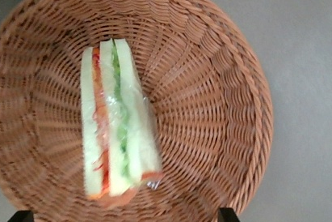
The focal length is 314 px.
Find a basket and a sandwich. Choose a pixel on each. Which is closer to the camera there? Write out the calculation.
Basket: at (216, 70), depth ≈ 32.0 cm
Sandwich: at (117, 127), depth ≈ 25.0 cm
Comparison: 25.0 < 32.0
Closer: sandwich
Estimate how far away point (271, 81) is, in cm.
33.0
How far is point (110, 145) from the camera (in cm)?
24.4
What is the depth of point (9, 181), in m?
0.331
